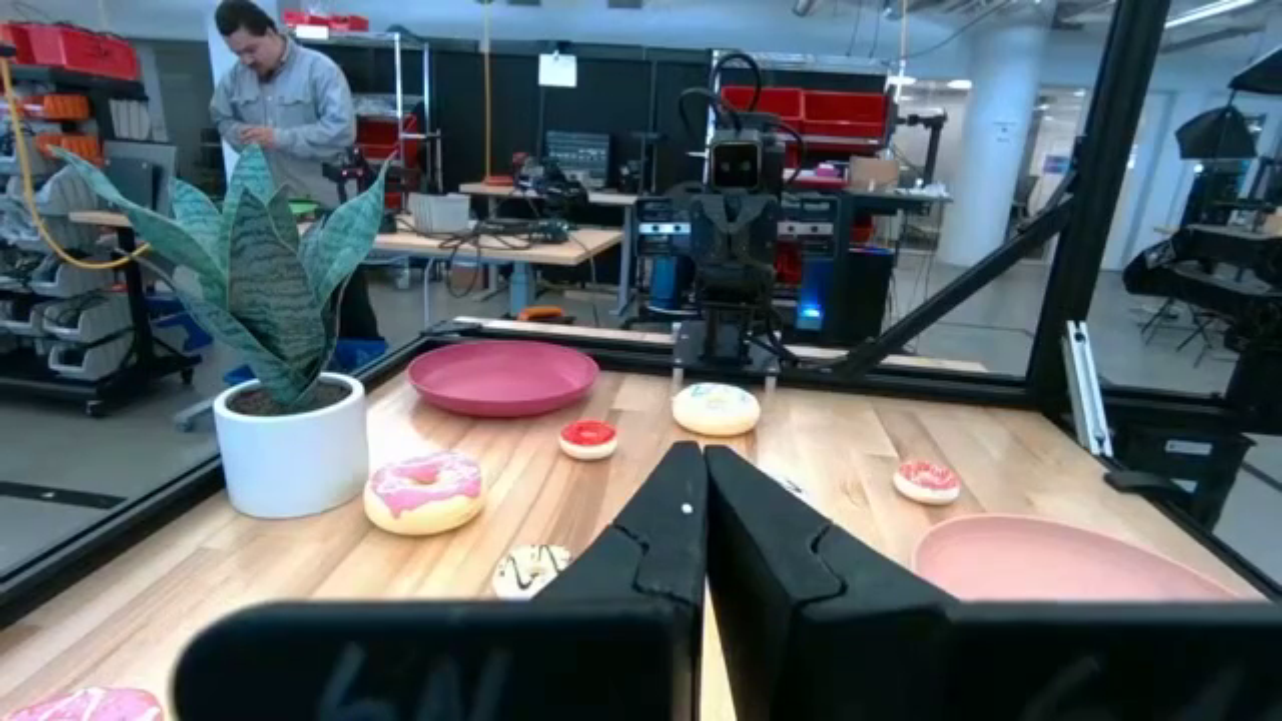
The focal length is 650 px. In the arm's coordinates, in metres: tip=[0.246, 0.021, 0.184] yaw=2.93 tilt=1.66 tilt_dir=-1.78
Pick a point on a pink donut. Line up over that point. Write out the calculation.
Pink donut: at (425, 491)
Going straight down, the gripper lands: below the picture
Gap right in the picture ~ -0.147 m
Gap up in the picture ~ 0.299 m
Picture right, in the arm's axes = (cos(yaw), sin(yaw)) = (cos(2.93), sin(2.93)) = (-0.978, 0.210)
Picture up, in the arm's axes = (-sin(yaw), cos(yaw)) = (-0.210, -0.978)
Move = gap right * picture right + gap up * picture up = -0.147 * (-0.978, 0.210) + 0.299 * (-0.210, -0.978) = (0.081, -0.323) m
Target = tip + move = (0.246, 0.021) + (0.081, -0.323) = (0.327, -0.302) m
Distance to move = sqrt(0.081**2 + (-0.323)**2) = 0.333 m
Lined up to begin with (within 0.02 m)? 0.333 >= 0.02, so no
